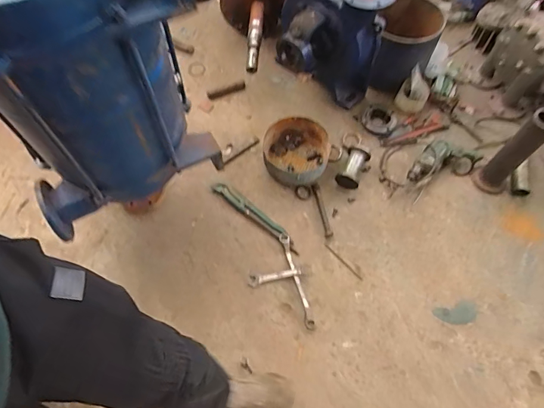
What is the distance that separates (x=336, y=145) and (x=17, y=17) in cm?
118.8

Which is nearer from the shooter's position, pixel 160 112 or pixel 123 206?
pixel 160 112

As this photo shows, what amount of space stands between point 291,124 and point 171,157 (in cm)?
59.8

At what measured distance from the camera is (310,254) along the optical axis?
1.404 m

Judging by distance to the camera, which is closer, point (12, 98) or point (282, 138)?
point (12, 98)

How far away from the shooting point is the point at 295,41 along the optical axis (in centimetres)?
138.1

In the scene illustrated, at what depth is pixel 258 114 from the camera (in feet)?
5.330

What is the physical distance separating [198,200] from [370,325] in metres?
0.725

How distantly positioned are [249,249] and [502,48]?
124.3cm

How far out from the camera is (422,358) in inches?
49.89

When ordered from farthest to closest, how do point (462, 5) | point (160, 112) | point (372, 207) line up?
point (462, 5) > point (372, 207) > point (160, 112)

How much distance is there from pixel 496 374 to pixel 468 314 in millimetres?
179

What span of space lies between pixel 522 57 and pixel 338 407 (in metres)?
1.427

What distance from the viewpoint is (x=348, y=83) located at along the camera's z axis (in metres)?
1.592

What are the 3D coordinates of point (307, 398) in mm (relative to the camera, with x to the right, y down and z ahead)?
(100, 569, 1207)

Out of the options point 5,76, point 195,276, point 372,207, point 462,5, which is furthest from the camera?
point 462,5

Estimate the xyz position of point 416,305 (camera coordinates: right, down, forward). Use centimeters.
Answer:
(46.5, 32.5, 133.6)

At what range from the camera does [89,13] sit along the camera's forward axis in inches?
25.21

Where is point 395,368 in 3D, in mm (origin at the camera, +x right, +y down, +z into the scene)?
(371, 497, 1255)

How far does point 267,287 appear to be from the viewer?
1.344 m

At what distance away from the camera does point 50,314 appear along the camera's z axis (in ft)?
1.680

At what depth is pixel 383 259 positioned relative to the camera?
55.70 inches

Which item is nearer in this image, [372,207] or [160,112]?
[160,112]
